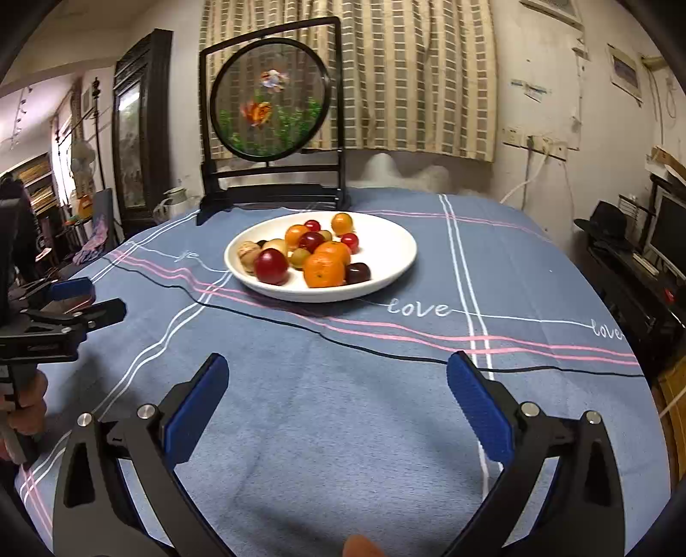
From where the picture was taken, the spot at (526, 295) is about 0.261 m away.
The spot at (555, 218) lies at roughly 0.901 m from the camera.
Relative to the camera, the dark plum at pixel (357, 273) sits at a depth of 0.290 m.
The segment joining the dark plum at pixel (357, 273) and the spot at (526, 295) has a length of 0.210 m.
From the viewpoint of this photo, the spot at (238, 357) is 0.221 m away.
